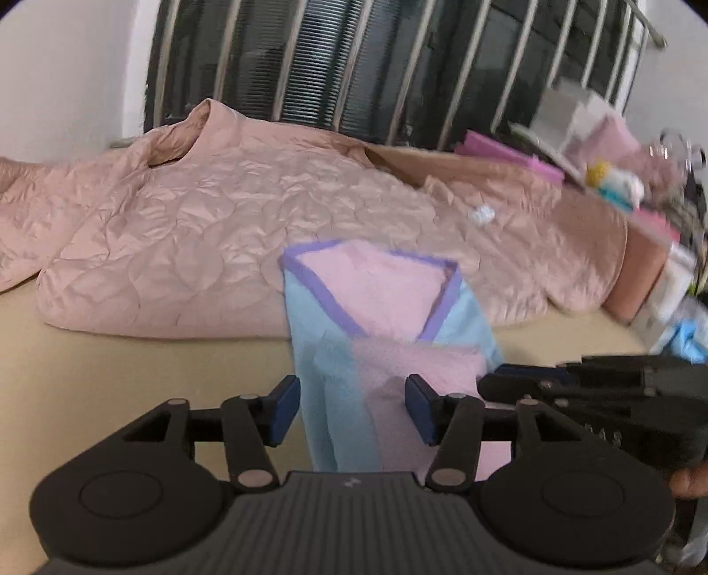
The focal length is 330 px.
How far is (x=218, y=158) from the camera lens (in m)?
0.489

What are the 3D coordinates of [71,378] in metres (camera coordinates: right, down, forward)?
(-0.178, 0.049, 0.149)

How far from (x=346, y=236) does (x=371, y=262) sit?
52 millimetres

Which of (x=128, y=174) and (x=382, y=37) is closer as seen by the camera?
(x=128, y=174)

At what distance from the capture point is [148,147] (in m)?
0.375

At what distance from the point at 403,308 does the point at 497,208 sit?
1.293 ft

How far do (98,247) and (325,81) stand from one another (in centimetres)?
60.2

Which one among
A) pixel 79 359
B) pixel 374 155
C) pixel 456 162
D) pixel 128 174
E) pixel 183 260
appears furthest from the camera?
pixel 374 155

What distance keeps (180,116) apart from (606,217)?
84.6cm

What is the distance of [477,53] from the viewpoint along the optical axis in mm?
592

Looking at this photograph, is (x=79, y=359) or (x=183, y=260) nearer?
(x=79, y=359)

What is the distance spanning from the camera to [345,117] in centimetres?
68.8

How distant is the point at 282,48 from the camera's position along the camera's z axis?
0.534 metres

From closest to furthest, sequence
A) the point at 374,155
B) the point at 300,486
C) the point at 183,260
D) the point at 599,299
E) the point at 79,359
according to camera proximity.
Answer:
the point at 300,486 < the point at 79,359 < the point at 183,260 < the point at 599,299 < the point at 374,155

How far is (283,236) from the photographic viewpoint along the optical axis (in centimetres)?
32.2

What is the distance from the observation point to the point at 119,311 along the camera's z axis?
0.634ft

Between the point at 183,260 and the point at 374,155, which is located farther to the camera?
the point at 374,155

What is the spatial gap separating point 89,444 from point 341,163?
58.4cm

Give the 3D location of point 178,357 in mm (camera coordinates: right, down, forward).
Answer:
(-112, 36, 190)

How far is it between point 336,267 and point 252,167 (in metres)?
0.296

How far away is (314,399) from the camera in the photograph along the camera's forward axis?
18.7 centimetres

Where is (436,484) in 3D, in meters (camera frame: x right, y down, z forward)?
(0.017, 0.037, 0.057)

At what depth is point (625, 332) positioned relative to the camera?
1.211 ft
